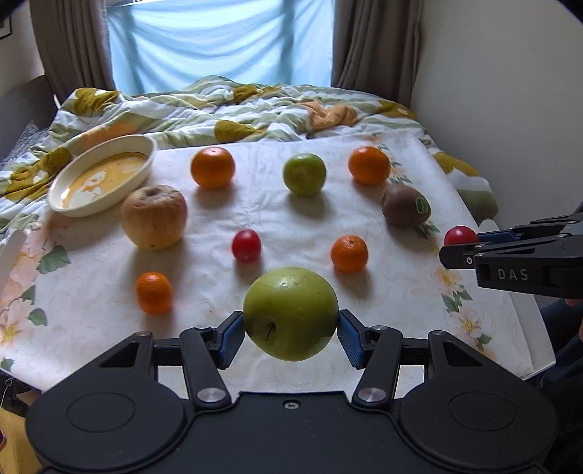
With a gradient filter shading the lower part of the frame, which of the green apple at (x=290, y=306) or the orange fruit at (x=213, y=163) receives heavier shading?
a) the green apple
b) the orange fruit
a)
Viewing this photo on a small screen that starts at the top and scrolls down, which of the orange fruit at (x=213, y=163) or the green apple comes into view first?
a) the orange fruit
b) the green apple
a)
